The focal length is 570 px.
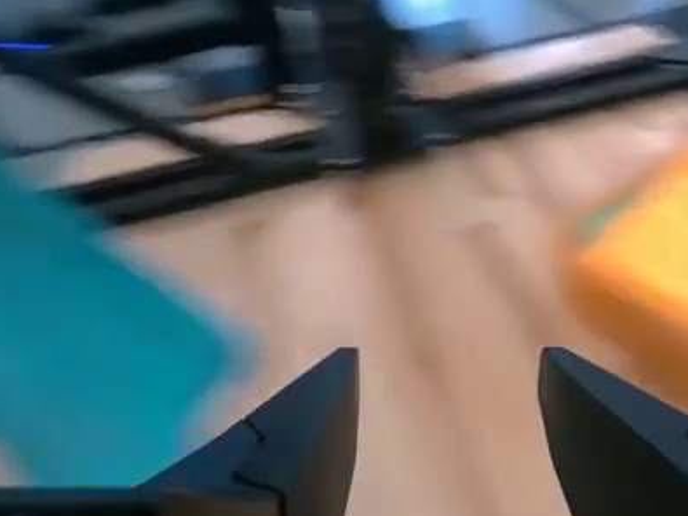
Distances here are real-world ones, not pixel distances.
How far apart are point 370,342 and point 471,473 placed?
12.8 centimetres

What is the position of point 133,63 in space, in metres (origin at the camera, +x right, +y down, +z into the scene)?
(-0.313, -0.291, 0.894)

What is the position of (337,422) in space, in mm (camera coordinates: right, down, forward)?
(-1, 24, 83)

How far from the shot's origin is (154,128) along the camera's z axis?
1.779 ft

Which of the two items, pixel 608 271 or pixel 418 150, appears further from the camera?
pixel 418 150

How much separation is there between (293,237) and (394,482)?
26.4cm

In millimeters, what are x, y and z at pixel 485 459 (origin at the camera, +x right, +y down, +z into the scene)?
(87, 124, 339)

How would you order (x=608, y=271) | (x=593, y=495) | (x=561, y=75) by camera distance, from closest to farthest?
(x=593, y=495)
(x=608, y=271)
(x=561, y=75)

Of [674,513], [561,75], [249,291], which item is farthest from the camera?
[561,75]

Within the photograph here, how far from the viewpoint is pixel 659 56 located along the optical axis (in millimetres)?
619

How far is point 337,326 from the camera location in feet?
1.466

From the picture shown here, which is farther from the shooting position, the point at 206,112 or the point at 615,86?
the point at 206,112

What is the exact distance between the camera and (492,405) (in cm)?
36.5

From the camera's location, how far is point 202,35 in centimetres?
89.7

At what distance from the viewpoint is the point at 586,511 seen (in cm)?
8.2

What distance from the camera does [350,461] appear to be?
97 mm

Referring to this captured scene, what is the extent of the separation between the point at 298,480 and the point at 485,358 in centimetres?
34.9

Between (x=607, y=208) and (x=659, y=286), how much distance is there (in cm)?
17.2

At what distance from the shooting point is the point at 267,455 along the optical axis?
2.58 inches

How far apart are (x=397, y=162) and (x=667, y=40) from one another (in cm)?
37.5

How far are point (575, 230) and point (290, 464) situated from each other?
45.7 cm

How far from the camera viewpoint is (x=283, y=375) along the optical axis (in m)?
0.423
